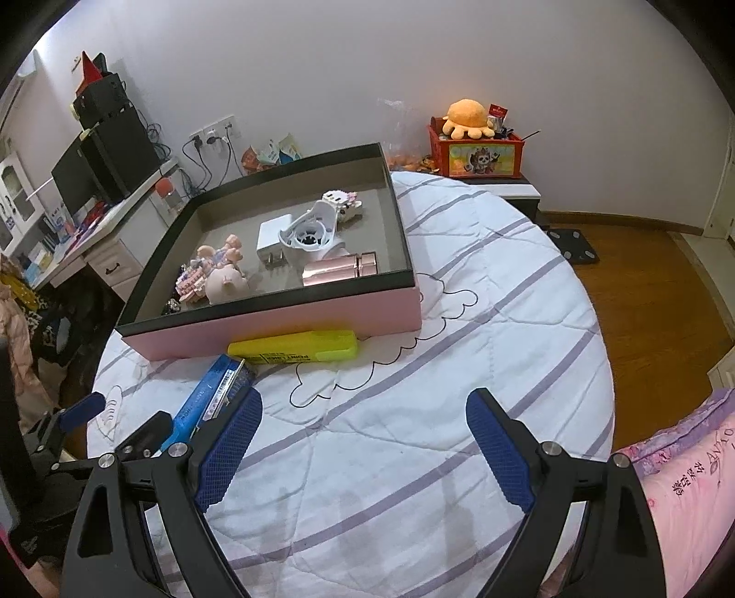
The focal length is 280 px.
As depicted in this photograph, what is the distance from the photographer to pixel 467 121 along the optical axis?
0.754 meters

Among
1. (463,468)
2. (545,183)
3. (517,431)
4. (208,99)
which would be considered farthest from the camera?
(545,183)

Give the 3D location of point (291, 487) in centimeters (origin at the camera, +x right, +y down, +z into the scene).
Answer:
(-4.5, 10.8, 15.1)

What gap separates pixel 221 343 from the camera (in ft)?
0.696

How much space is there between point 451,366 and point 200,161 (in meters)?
1.375

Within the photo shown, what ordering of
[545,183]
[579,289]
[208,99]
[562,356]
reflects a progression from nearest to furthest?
[562,356], [579,289], [208,99], [545,183]

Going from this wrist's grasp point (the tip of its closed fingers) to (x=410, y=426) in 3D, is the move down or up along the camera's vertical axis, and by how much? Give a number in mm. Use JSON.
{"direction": "down", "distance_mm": 31}

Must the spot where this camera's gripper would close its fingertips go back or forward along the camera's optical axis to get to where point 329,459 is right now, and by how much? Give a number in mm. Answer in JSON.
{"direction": "forward", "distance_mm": 30}

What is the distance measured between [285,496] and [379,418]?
80 millimetres

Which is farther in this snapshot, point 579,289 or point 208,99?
point 208,99

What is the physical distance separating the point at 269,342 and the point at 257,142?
1152 mm

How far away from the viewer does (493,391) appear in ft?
0.534

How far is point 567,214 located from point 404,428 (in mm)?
1633

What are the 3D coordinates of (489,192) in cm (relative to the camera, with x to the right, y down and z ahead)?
(15.2, -14.6, 29.2)

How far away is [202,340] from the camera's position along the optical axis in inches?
8.18

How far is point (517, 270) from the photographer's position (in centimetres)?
21.5

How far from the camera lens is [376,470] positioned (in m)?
0.149

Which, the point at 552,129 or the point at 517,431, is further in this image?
the point at 552,129

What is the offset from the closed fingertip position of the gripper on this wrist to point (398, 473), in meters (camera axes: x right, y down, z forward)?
(0.020, 0.055, 0.016)

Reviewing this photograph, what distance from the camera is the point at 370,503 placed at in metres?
0.137

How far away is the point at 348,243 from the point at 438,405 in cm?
17.7

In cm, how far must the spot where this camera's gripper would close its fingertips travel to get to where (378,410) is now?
5.1

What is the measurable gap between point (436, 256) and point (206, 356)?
0.742 feet

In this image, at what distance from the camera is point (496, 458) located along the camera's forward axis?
3.13 inches

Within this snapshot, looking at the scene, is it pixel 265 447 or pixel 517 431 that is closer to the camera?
pixel 517 431

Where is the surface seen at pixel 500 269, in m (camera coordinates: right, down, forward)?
(0.118, -0.039, 0.220)

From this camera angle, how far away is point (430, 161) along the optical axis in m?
0.987
